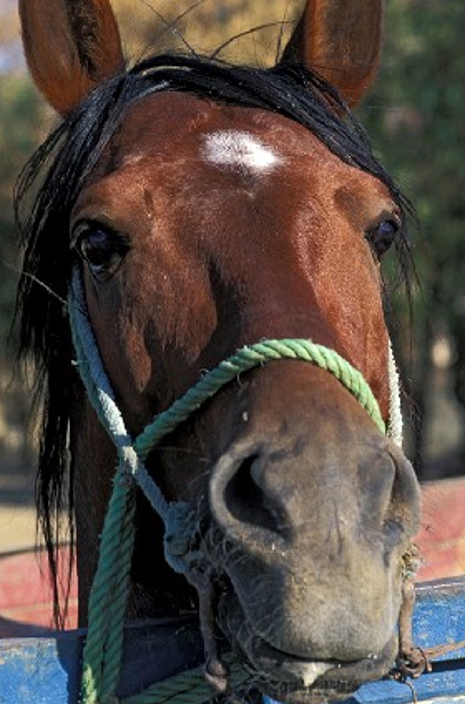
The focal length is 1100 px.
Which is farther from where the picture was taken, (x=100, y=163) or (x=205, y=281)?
(x=100, y=163)

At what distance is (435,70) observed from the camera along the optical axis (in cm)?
1194

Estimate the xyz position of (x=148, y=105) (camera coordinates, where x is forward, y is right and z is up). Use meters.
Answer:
(1.92, -0.15, 0.43)

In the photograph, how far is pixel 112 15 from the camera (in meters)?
2.16

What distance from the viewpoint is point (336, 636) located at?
121 cm

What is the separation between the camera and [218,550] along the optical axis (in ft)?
4.29

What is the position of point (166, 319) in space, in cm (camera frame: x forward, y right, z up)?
(161, -10, 5)

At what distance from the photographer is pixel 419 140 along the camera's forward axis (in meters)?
12.1

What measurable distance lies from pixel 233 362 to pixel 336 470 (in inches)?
9.8

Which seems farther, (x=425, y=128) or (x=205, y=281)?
(x=425, y=128)

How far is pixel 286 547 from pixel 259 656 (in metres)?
0.14

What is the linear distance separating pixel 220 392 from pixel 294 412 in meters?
0.19

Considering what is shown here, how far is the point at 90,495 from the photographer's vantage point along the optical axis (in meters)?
1.96

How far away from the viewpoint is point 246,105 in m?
1.88

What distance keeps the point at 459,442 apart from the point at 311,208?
61.8ft

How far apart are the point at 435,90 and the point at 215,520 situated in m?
11.2

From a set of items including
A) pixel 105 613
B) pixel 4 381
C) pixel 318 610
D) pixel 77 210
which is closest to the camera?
pixel 318 610

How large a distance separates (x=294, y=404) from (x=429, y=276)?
1146 cm

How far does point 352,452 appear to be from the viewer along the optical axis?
4.11ft

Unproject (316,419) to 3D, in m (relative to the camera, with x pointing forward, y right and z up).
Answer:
(1.28, 0.10, -0.08)

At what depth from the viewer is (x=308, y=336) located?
1421 millimetres

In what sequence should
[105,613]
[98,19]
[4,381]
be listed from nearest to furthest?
[105,613], [98,19], [4,381]

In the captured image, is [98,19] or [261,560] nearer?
[261,560]
